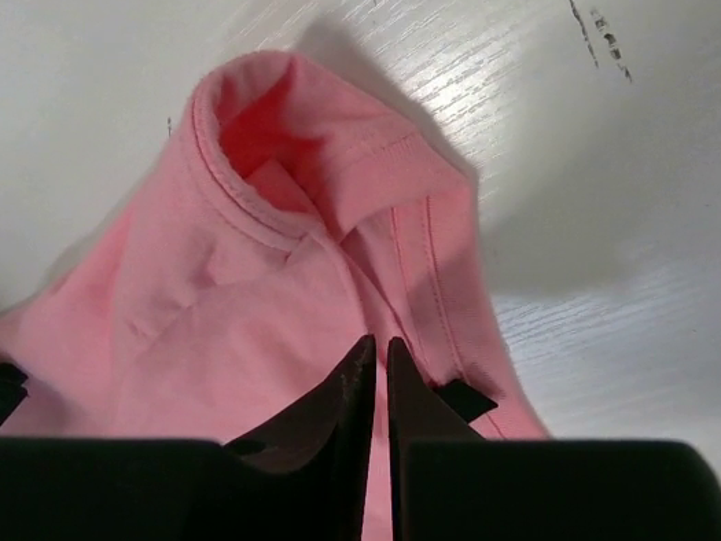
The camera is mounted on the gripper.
The distance from the camera to the spot at pixel [526, 294] is 14.3 cm.
The distance from the camera to the spot at pixel [490, 291] comes out to 14.8 cm.
The camera depth at the spot at pixel [214, 201] is 12.1 cm.
The range from the camera to the spot at pixel [311, 29] is 13.5 cm.
In camera coordinates, the spot at pixel [495, 65] has a depth of 12.1 cm.
Along the camera's viewing axis, the spot at pixel [284, 19] is 13.7 cm out.
